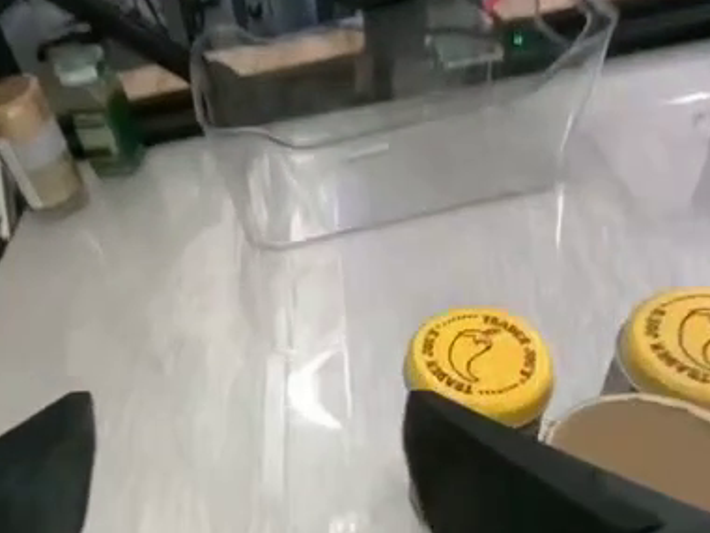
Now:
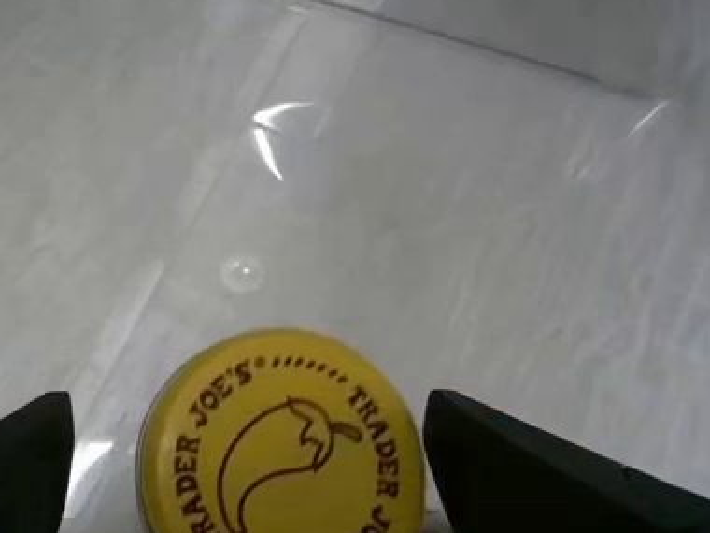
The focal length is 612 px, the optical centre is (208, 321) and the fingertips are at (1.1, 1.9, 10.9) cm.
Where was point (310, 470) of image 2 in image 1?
[487, 349]
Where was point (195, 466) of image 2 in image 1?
[440, 368]
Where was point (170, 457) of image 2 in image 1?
[427, 370]
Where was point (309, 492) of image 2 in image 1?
[493, 356]
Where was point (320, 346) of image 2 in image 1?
[457, 310]
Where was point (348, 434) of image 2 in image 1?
[493, 332]
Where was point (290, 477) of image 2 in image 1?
[481, 355]
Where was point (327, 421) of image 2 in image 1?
[481, 332]
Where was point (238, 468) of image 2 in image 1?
[457, 361]
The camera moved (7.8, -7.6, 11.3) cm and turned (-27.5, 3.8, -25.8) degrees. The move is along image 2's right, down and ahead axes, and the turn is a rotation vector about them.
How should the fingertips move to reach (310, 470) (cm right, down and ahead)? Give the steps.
Match in image 1: (487, 349)
Lens distortion: small
With the camera's turn undone = (487, 349) rotated by (27.5, -3.8, 25.8) degrees = (478, 171)
Shift in y = 171 - 470 = -299 px
Pixels from centre = 171 - 321 = -150 px
Depth = (focal length · move down - pixels from centre · move ahead) / shift = (612 · (-7.6) - (-150) · 11.3) / (-299) = (-4651.2 - (-1695)) / (-299) = -2956.2 / (-299) = 9.9 cm
Right of the camera = (x - centre x) · depth / focal length = (310 - 208) · 9.9 / 612 = 1.7 cm
Down from the camera = (y - centre y) · depth / focal length = (470 - 321) · 9.9 / 612 = 2.4 cm
Offset = (right, down, depth) - fingertips = (1.7, 2.4, 9.9) - (1.1, 1.9, 10.9) = (0.6, 0.5, -1.0) cm
Between the fingers? yes
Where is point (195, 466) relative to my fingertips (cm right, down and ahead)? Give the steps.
Match in image 1: (440, 368)
Lens distortion: small
With the camera's turn undone = (440, 368) rotated by (27.5, -3.8, 25.8) degrees = (426, 167)
Shift in y = 167 - 466 = -299 px
Pixels from centre = 167 - 321 = -154 px
Depth = (focal length · move down - pixels from centre · move ahead) / shift = (612 · (-7.6) - (-154) · 11.3) / (-299) = (-4651.2 - (-1740.2)) / (-299) = -2911 / (-299) = 9.7 cm
Right of the camera = (x - centre x) · depth / focal length = (195 - 208) · 9.7 / 612 = -0.2 cm
Down from the camera = (y - centre y) · depth / focal length = (466 - 321) · 9.7 / 612 = 2.3 cm
Offset = (right, down, depth) - fingertips = (-0.2, 2.3, 9.7) - (1.1, 1.9, 10.9) = (-1.3, 0.4, -1.2) cm
Between the fingers? yes
